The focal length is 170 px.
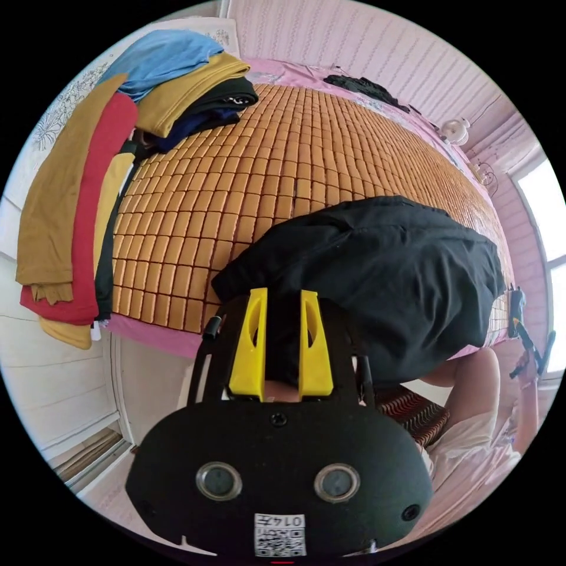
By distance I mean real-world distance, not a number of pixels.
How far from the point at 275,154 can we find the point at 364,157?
0.879 feet

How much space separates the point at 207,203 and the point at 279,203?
0.448ft

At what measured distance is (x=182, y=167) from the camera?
28.3 cm

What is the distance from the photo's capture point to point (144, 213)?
0.26 m

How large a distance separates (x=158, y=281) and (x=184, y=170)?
26.2 cm

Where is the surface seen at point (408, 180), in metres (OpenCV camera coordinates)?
(0.401, -0.348, 0.379)

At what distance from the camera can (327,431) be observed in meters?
0.04

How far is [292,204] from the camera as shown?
0.950 ft

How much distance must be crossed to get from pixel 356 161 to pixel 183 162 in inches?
17.65

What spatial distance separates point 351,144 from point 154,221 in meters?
0.56

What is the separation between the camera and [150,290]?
0.24m

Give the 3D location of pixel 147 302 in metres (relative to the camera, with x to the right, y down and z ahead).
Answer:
(-0.241, 0.024, 0.234)

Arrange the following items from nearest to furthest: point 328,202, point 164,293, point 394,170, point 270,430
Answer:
point 270,430 → point 164,293 → point 328,202 → point 394,170

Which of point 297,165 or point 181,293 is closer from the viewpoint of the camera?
point 181,293

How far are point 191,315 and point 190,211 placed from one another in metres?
0.19

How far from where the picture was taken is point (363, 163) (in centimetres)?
35.3

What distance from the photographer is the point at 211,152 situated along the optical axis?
0.976 ft

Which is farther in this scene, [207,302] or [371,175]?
[371,175]

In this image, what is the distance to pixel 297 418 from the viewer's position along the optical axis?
0.05 meters

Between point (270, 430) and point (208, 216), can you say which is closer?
point (270, 430)

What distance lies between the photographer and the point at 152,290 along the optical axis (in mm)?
237

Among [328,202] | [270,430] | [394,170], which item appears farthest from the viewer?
[394,170]

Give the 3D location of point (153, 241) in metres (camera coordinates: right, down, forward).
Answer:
(-0.248, -0.089, 0.250)
